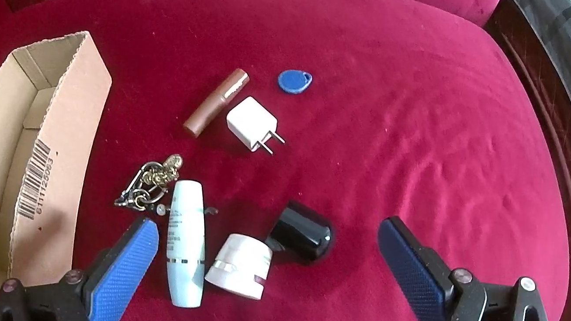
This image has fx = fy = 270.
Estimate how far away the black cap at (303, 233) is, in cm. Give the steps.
True size ~ 3.1 cm
Edge pixels: (292, 253), (316, 212)
Apparent size = sqrt((316 - 292)**2 + (253 - 212)**2) = 48 px
Distance from the camera = focal length * true size / apparent size = 270 * 3.1 / 48 = 17.4 cm
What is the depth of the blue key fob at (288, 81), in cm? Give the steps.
True size ~ 3.1 cm
Edge pixels: (277, 80), (310, 84)
Apparent size = sqrt((310 - 277)**2 + (84 - 80)**2) = 33 px
Distance from the camera = focal length * true size / apparent size = 270 * 3.1 / 33 = 25.4 cm
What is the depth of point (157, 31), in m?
0.279
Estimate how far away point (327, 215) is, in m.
0.200
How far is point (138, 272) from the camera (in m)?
0.089
